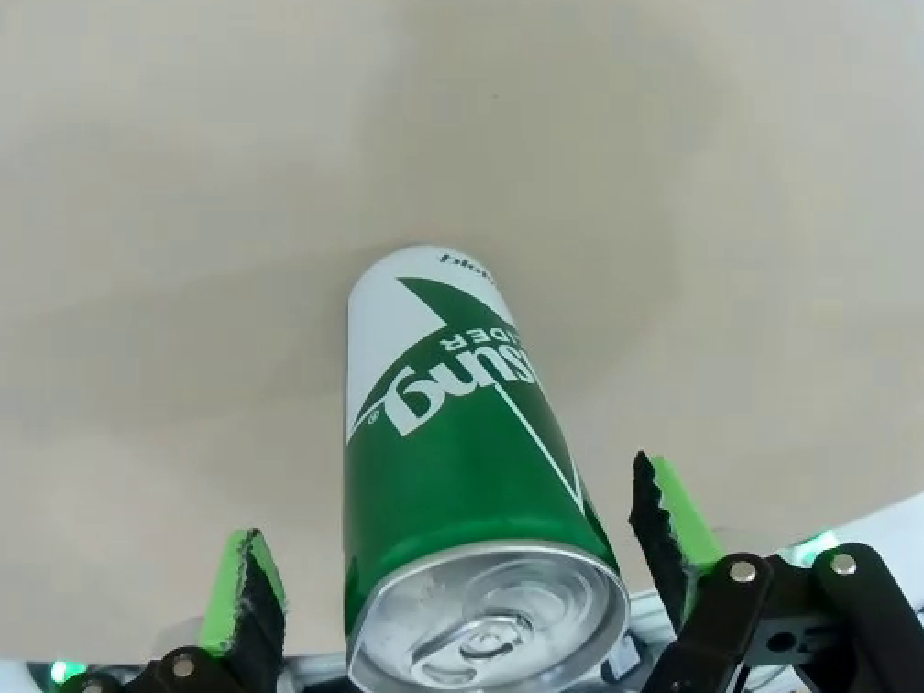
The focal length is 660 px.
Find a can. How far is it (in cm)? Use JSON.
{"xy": [486, 596], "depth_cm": 9.3}
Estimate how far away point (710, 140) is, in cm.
20.1
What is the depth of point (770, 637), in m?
0.08
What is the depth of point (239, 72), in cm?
18.4
